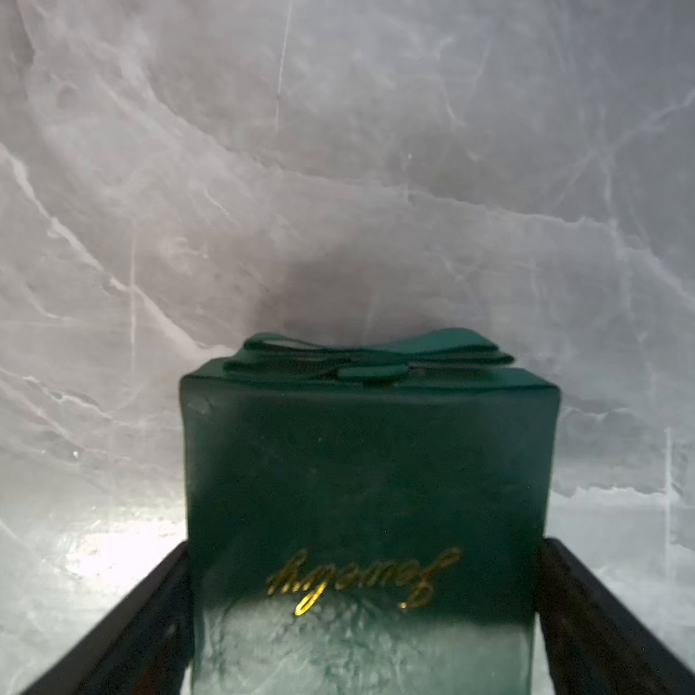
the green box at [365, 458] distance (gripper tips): 1.1 inches.
